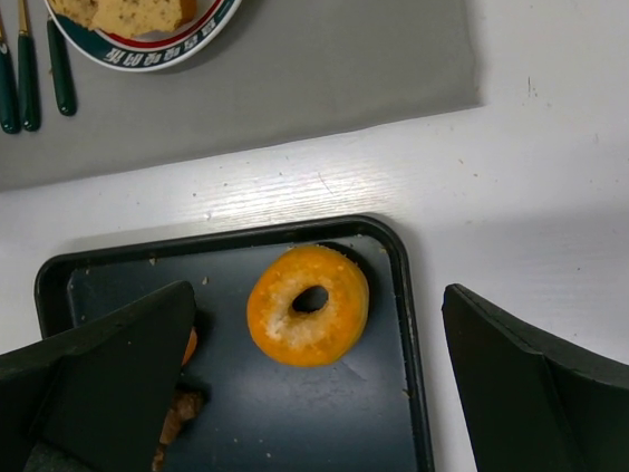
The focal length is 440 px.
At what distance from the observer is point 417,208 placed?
0.317 meters

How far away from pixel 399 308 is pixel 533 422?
0.244m

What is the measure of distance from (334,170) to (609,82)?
0.193 metres

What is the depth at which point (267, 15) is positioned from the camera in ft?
1.075

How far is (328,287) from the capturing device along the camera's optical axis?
306mm

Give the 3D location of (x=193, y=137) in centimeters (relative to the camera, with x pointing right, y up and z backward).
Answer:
(-9.7, 7.9, -35.6)

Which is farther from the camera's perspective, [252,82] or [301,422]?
[301,422]

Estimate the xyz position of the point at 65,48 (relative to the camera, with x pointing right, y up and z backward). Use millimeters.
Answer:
(-217, 164, -388)

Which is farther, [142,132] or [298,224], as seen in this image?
[142,132]

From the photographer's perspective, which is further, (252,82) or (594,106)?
(252,82)

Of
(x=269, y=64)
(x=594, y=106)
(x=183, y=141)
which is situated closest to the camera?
(x=594, y=106)

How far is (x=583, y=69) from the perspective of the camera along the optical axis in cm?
27.6

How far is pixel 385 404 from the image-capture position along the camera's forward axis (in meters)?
0.339

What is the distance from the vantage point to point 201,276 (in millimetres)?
377

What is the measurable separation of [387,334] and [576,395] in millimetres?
272

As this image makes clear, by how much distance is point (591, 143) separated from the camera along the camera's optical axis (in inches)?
10.98

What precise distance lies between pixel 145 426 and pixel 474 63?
0.929 ft

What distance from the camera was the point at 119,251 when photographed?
0.381 metres

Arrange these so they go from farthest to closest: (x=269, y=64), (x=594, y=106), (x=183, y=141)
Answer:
(x=183, y=141) → (x=269, y=64) → (x=594, y=106)

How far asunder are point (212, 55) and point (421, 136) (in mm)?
174

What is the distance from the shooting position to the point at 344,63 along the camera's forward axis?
0.313 m

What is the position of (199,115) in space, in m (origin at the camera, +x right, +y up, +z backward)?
(-0.092, 0.096, -0.352)

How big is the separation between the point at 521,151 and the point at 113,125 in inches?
12.86
